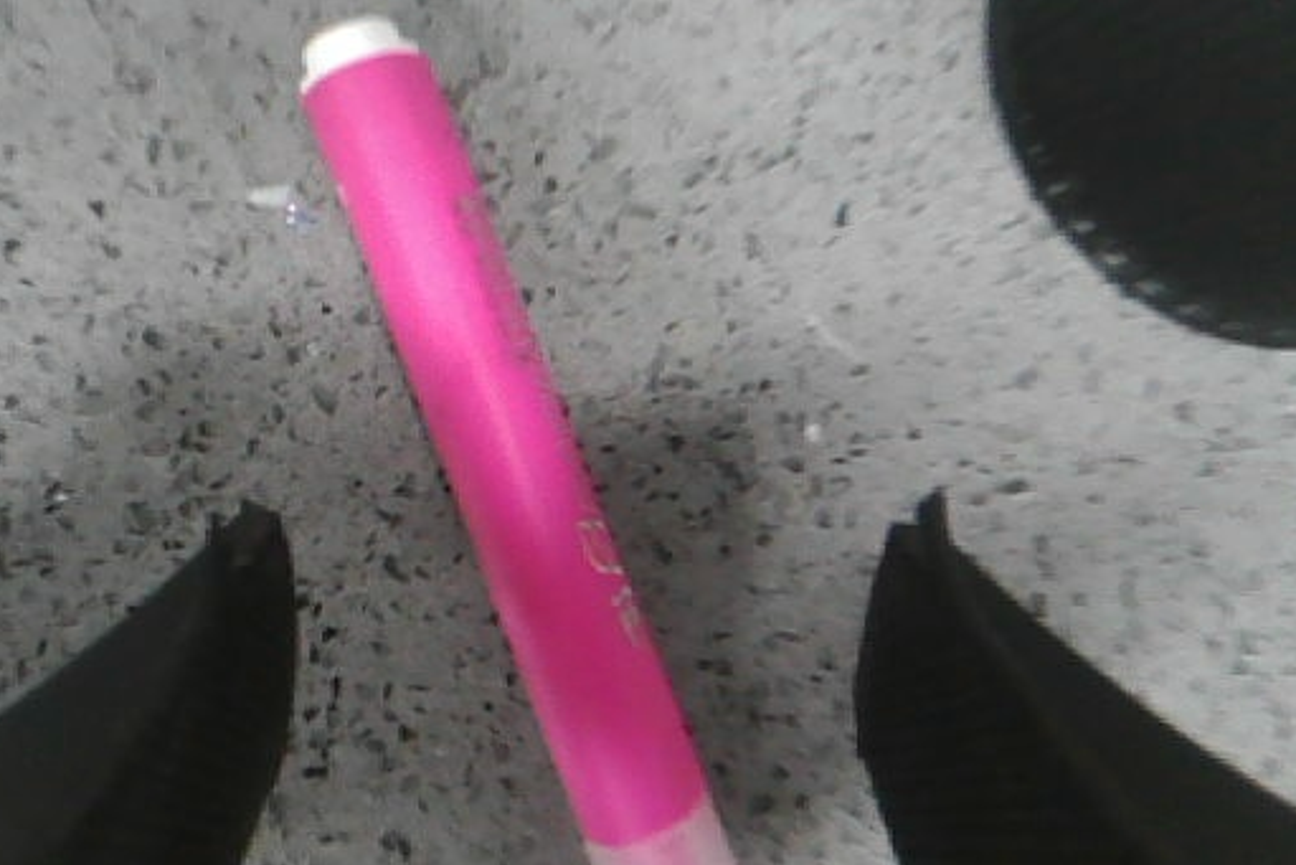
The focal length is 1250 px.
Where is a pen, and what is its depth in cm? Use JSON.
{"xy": [505, 457], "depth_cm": 13.9}
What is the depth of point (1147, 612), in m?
0.164
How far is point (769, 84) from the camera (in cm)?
16.5
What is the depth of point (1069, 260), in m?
0.169
